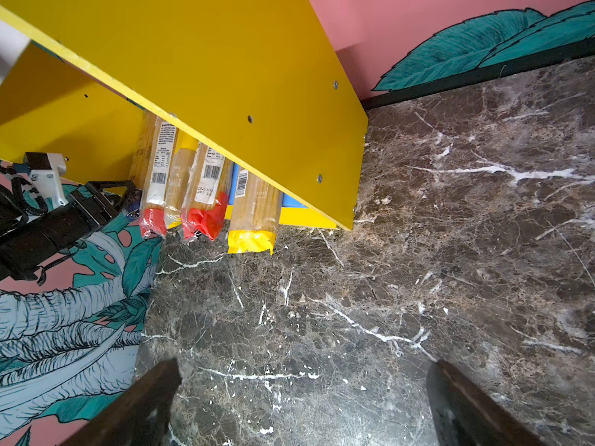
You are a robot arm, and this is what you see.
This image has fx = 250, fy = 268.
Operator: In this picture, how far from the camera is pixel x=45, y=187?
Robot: Roughly 16.7 in.
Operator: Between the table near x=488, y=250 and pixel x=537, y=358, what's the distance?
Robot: Estimated: 4.9 in.
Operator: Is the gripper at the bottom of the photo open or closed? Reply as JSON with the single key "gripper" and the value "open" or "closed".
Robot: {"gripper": "open"}
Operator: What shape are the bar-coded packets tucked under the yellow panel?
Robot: They are long and roughly cylindrical.
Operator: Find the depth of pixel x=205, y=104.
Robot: About 7.1 in.
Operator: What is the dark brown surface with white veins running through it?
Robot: It is a marble-patterned tabletop or counter.
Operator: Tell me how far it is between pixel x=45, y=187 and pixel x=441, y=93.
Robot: ~26.4 in
